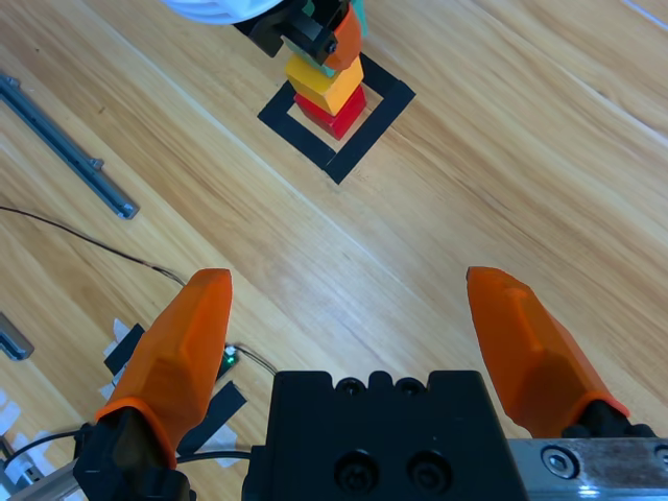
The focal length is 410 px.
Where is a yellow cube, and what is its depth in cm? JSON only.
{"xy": [328, 93], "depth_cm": 28.8}
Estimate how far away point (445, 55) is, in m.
0.35
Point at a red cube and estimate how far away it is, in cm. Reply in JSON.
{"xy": [339, 124], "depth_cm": 33.8}
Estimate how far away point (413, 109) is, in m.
0.35
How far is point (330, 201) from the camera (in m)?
0.36
